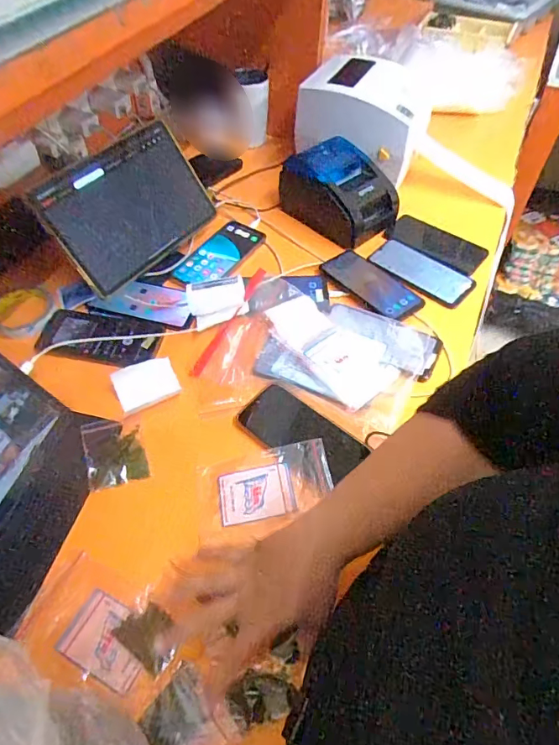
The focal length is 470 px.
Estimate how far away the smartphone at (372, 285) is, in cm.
72.8
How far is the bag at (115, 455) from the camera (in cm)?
57.3
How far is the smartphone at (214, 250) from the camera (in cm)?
77.6
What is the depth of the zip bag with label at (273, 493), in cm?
53.7
